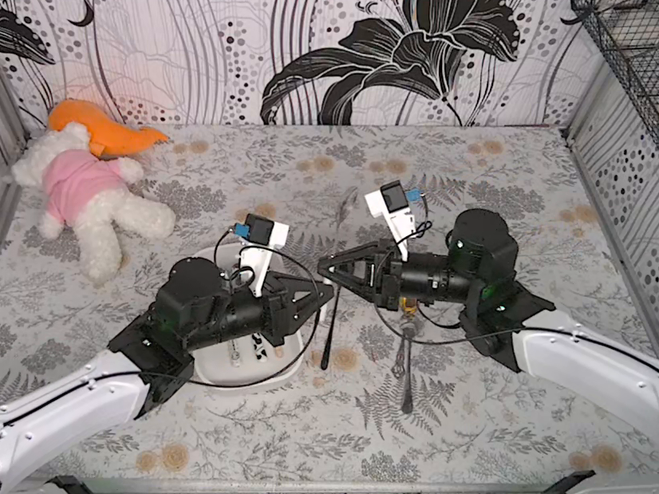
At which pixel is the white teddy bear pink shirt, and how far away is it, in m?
(88, 191), 1.030 m
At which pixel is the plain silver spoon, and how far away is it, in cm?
(409, 327), 94.9 cm
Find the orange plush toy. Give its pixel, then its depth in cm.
(109, 139), 116.0 cm
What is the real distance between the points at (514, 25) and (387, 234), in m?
0.46
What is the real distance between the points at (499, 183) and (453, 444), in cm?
52.4
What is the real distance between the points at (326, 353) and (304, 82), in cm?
54.8
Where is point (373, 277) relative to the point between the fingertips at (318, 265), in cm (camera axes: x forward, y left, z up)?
-3.9, -6.3, -0.9
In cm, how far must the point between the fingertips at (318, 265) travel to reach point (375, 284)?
7.8
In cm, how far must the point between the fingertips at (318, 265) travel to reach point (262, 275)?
9.1
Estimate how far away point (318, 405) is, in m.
0.88
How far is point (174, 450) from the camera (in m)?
0.84
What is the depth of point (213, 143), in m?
1.22
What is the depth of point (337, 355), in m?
0.93
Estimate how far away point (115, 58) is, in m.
1.14
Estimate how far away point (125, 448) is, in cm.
84.1
